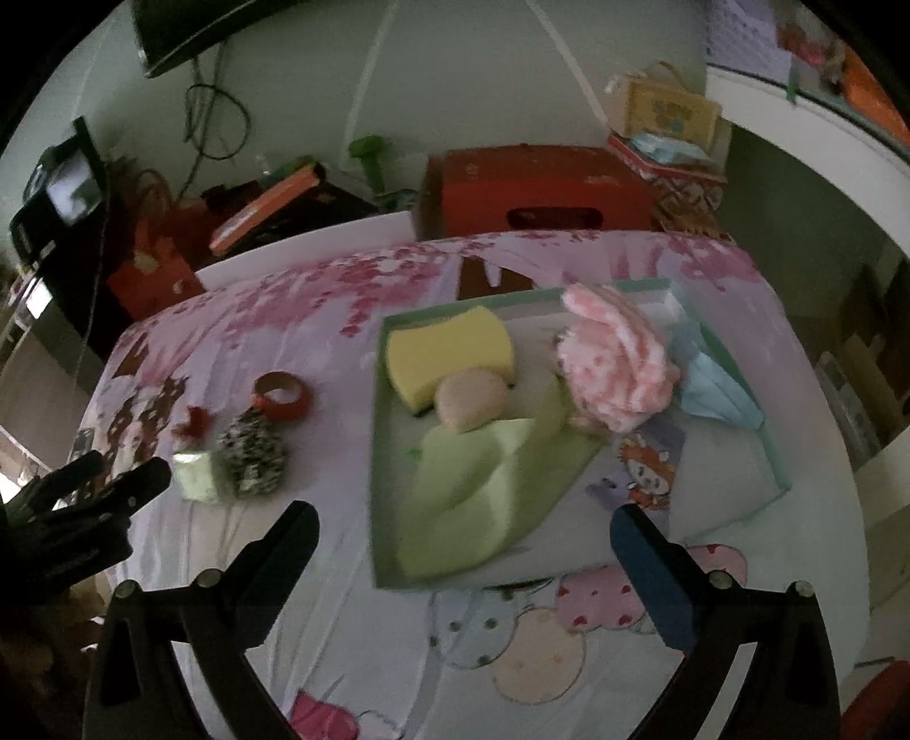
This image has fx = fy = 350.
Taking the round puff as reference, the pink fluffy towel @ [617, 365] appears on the right side in the photo.
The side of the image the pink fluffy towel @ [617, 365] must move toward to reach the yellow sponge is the left.
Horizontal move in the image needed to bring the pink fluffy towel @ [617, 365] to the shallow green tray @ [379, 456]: left.
